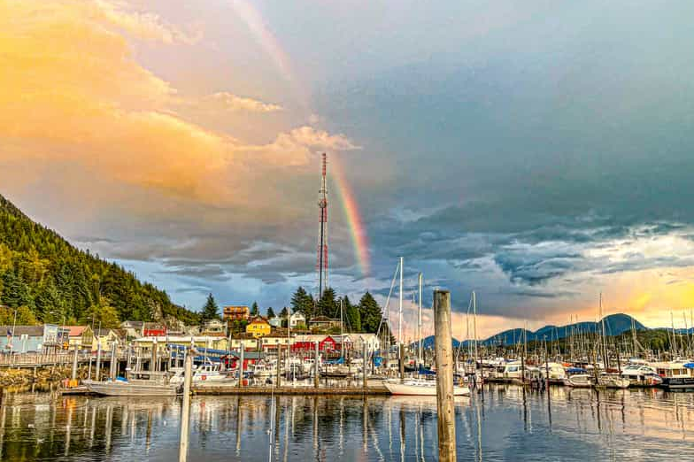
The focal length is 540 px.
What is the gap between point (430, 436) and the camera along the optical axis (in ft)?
131

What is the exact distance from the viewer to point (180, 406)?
5888 cm

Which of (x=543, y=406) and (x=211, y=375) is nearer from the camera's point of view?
(x=543, y=406)

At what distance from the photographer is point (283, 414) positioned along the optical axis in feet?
167

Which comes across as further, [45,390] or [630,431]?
[45,390]

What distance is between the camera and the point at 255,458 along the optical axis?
102 feet

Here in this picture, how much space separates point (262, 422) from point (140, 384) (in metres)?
30.1

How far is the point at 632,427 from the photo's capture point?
44.8 meters

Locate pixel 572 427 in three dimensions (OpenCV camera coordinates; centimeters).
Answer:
(1844, 1614, 4457)

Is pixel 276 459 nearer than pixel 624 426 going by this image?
Yes

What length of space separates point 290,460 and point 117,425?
20.4 meters

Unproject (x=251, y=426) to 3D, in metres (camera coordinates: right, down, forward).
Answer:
(-7.62, 15.65, 43.56)

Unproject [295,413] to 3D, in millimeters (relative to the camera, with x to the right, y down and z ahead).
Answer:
(-4918, 17366, 51625)

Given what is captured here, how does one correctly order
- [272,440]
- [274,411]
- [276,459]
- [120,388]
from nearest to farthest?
[276,459] → [272,440] → [274,411] → [120,388]

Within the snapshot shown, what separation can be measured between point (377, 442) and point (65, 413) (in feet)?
100

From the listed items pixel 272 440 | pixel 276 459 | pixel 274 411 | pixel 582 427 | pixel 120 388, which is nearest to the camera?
pixel 276 459

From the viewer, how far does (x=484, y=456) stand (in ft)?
109

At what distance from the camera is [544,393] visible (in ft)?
261

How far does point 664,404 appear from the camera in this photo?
62227 millimetres

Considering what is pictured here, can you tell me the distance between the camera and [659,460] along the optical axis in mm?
31568

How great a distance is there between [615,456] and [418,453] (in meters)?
12.0

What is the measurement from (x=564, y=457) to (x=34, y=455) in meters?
30.9

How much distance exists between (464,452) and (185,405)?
22371 mm
